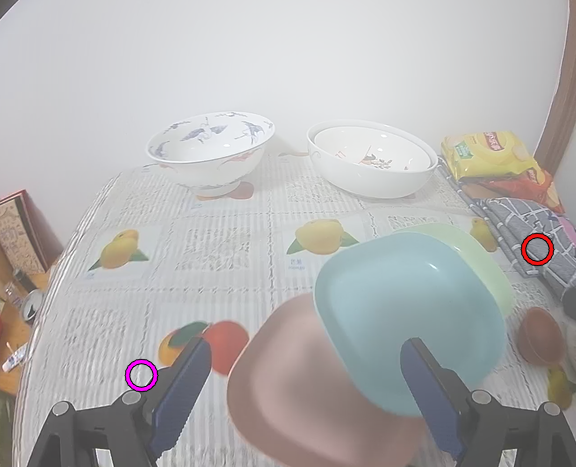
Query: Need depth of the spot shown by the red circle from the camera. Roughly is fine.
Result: The spot shown by the red circle sits about 25 cm away.
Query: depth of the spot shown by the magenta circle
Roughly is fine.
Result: It's 19 cm away.
